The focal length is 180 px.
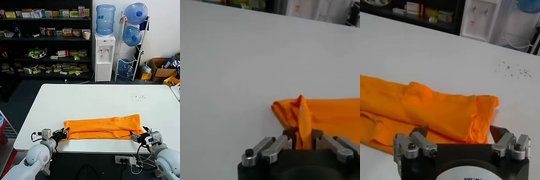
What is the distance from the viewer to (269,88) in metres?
0.293

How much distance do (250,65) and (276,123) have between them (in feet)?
0.449

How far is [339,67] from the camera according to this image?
37.4 centimetres

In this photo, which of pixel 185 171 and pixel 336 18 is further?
pixel 336 18

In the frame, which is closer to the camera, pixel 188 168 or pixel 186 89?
pixel 188 168

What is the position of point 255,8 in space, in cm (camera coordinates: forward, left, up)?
(159.8, 12.0, 72.3)

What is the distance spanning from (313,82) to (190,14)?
1.165 feet

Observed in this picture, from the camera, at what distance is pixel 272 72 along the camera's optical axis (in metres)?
0.328

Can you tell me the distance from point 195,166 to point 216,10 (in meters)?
0.451

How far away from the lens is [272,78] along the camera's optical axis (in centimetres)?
31.5

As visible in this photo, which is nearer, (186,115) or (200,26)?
(186,115)

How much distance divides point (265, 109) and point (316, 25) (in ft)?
1.318

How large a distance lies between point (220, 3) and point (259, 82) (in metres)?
1.501

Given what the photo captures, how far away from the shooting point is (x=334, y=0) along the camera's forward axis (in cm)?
174.2

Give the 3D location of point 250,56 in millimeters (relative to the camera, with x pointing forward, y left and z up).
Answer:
(359, 36, 65)

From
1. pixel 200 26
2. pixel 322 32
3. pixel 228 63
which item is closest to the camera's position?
pixel 228 63

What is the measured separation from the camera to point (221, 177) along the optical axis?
0.183 meters

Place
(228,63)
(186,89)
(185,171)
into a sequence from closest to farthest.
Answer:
(185,171)
(186,89)
(228,63)

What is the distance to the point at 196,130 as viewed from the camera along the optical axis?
8.71 inches

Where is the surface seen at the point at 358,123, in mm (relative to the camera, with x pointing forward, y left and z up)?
(256, -135, -52)

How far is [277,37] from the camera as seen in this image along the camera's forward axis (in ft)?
1.455

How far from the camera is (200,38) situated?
38.6 cm

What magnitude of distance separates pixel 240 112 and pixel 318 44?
0.298 meters
